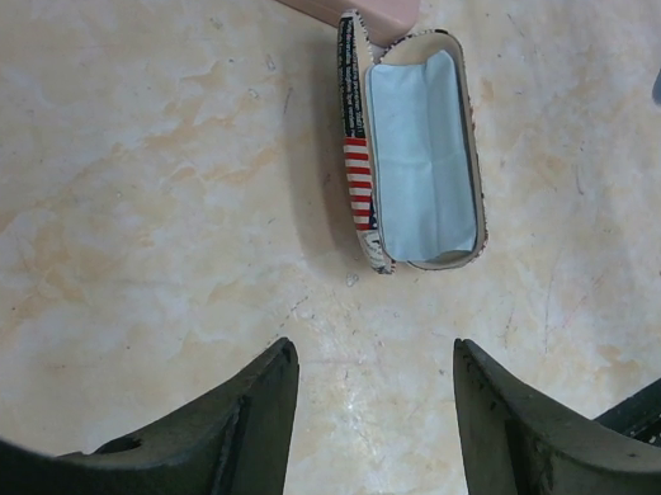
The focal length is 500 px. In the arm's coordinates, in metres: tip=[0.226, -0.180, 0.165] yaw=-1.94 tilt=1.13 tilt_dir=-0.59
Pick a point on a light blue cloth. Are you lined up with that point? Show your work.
Light blue cloth: at (424, 189)
Going straight down, the gripper lands at: (264, 371)
Error right in the picture ≈ 0.096 m
Error up in the picture ≈ 0.122 m
Picture right, in the arm's axes = (cos(yaw), sin(yaw)) = (cos(-1.94), sin(-1.94)) = (-0.361, -0.933)
Picture up, in the arm's axes = (-sin(yaw), cos(yaw)) = (0.933, -0.361)
Move = error right × picture right + error up × picture up = 0.096 × (-0.361, -0.933) + 0.122 × (0.933, -0.361) = (0.079, -0.134) m
New position = tip + move = (0.226, -0.180) + (0.079, -0.134) = (0.305, -0.314) m
Length of the move = √(0.079² + (-0.134)²) = 0.156 m
Lined up (within 0.02 m)? 0.156 ≥ 0.02, so no
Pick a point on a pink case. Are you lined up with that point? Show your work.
Pink case: at (387, 8)
Going straight down, the gripper lands at: (264, 371)
Error right in the picture ≈ 0.059 m
Error up in the picture ≈ 0.234 m
Picture right, in the arm's axes = (cos(yaw), sin(yaw)) = (cos(-1.94), sin(-1.94)) = (-0.361, -0.933)
Picture up, in the arm's axes = (-sin(yaw), cos(yaw)) = (0.933, -0.361)
Move = error right × picture right + error up × picture up = 0.059 × (-0.361, -0.933) + 0.234 × (0.933, -0.361) = (0.197, -0.140) m
New position = tip + move = (0.226, -0.180) + (0.197, -0.140) = (0.423, -0.320) m
Length of the move = √(0.197² + (-0.140)²) = 0.242 m
Lined up (within 0.02 m)? 0.242 ≥ 0.02, so no
